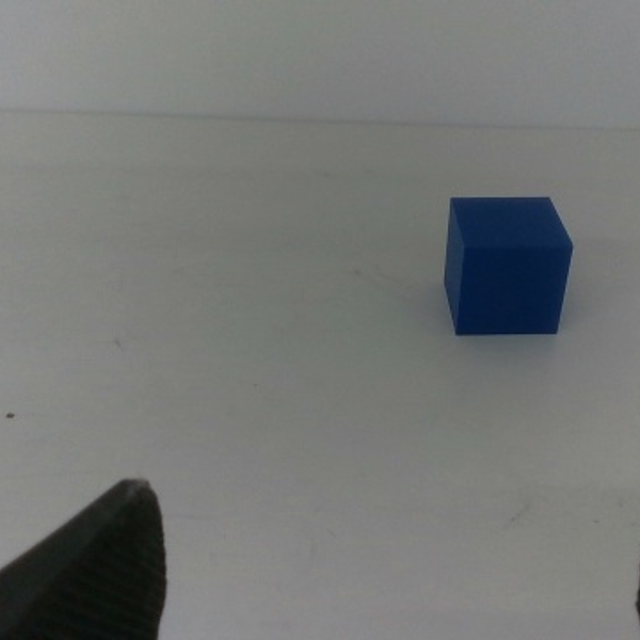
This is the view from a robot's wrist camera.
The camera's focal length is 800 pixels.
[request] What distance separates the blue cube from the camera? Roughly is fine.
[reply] 15 inches
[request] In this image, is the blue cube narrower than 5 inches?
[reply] yep
